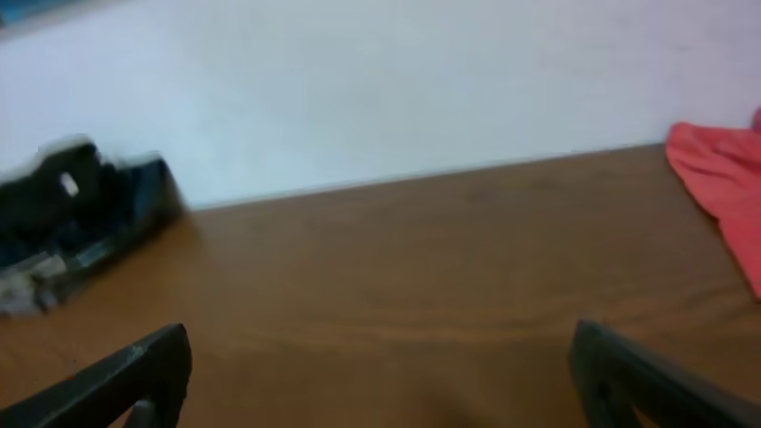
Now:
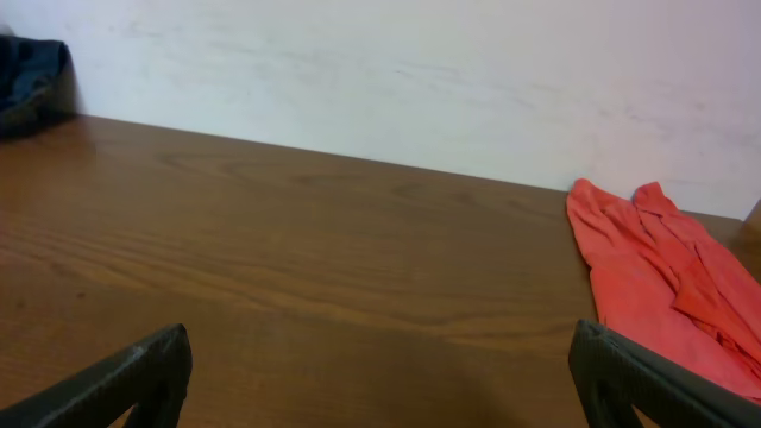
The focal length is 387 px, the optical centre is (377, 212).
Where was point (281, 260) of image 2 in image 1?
[378, 295]
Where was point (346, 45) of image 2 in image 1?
[384, 76]
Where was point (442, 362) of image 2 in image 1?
[566, 362]
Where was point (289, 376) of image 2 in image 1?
[412, 407]
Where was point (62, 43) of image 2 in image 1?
[160, 159]
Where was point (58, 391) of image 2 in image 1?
on the gripper
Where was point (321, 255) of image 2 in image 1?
[414, 280]
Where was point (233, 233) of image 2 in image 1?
[330, 280]
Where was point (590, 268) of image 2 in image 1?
[717, 219]
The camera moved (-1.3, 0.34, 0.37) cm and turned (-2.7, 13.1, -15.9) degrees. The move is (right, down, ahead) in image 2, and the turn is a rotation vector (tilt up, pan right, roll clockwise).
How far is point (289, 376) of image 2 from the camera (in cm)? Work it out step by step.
In image 1: (412, 407)
Lens distortion: small
With the camera's turn undone = (412, 407) rotated by (2.7, -13.1, 15.9) degrees = (272, 378)
Disparity in x = 272 − 289 = -17 px
Pixels from centre = 272 − 377 = -105 px
Depth = (focal length × move right − pixels from centre × move ahead) ÷ disparity = (387 × (-1.3) − (-105) × 0.37) ÷ (-17) = (-503.1 − (-38.85)) ÷ (-17) = -464.25 ÷ (-17) = 27.3 cm
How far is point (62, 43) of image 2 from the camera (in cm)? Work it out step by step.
In image 1: (160, 159)
Lens distortion: small
With the camera's turn undone = (160, 159) rotated by (2.7, -13.1, 15.9) degrees = (53, 47)
Disparity in x = 53 − 62 = -9 px, too small to triangulate
Estimated depth ≈ 55.8 cm
